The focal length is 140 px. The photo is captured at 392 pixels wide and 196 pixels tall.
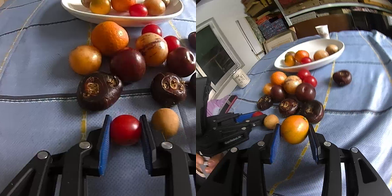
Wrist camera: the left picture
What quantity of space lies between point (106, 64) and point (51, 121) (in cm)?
9.6

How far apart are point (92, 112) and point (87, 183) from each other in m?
0.071

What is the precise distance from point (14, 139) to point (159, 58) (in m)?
0.192

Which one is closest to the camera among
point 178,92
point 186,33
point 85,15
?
point 178,92

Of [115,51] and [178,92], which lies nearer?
[178,92]

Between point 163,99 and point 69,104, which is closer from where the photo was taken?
point 163,99

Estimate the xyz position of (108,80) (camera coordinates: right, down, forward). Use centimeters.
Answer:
(1.1, -1.7, 13.6)

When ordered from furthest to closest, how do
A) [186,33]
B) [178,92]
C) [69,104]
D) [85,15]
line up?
[186,33], [85,15], [69,104], [178,92]

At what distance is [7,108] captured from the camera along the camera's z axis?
0.156m

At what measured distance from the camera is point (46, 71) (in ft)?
0.580

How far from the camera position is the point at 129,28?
204mm

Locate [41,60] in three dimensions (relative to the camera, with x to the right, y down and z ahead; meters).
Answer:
(-0.086, -0.053, 0.188)

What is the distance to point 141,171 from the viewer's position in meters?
0.107

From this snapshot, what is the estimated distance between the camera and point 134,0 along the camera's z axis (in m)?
0.191

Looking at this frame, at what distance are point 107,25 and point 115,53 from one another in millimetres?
34

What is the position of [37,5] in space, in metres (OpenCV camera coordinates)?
(-0.185, -0.246, 0.299)

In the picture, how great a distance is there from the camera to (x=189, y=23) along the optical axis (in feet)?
0.711

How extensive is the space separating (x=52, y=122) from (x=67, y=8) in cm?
17.8

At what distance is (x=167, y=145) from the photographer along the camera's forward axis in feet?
0.240

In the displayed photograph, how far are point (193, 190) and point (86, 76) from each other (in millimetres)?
159

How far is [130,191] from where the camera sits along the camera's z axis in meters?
0.099

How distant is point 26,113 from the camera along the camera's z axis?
5.90 inches
